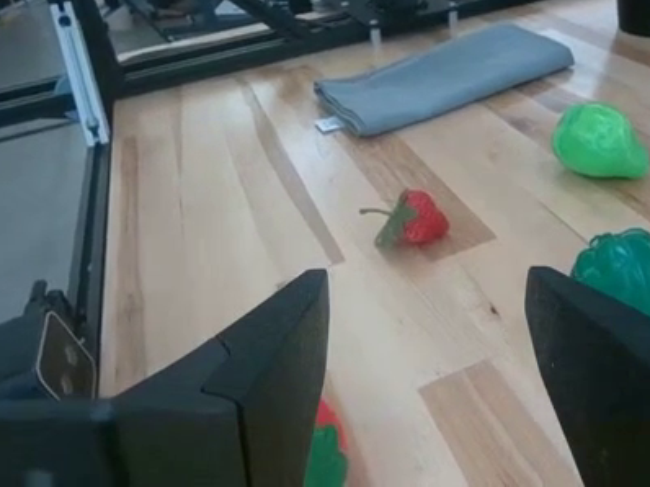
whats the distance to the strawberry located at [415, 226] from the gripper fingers The gap between the jaw tips and the strawberry located at [415, 226] is about 20.3 cm.
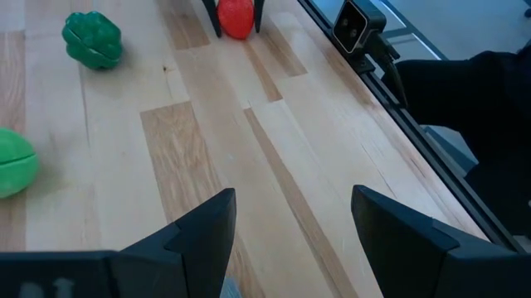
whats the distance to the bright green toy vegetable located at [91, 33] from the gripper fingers The gap between the jaw tips and the bright green toy vegetable located at [91, 33] is about 24.4 cm.
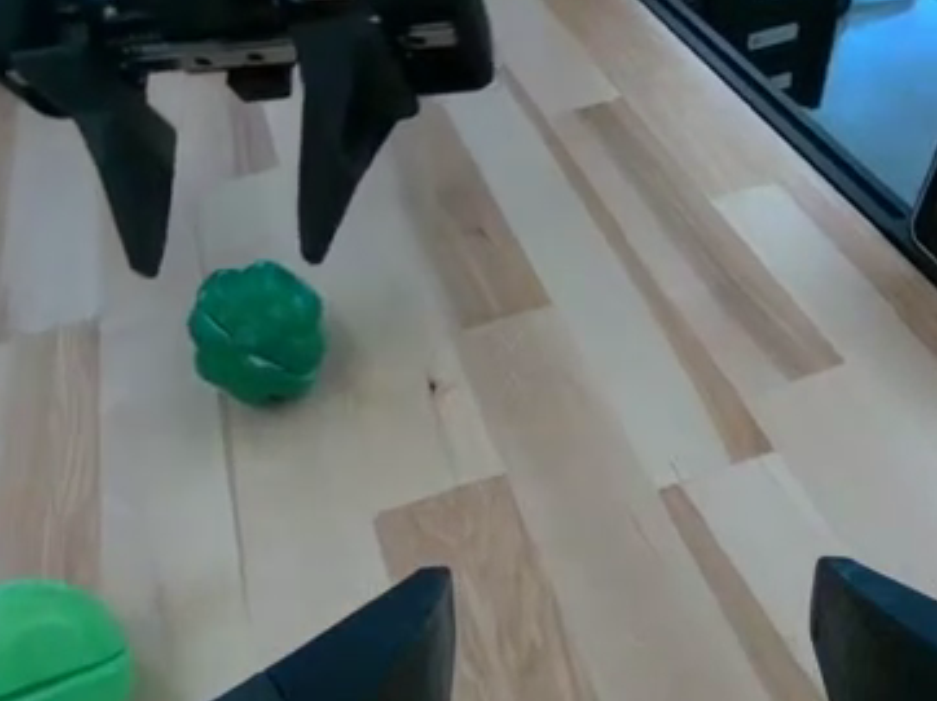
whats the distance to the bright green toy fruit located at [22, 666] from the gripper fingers The gap between the jaw tips and the bright green toy fruit located at [22, 666] is about 17.6 cm.
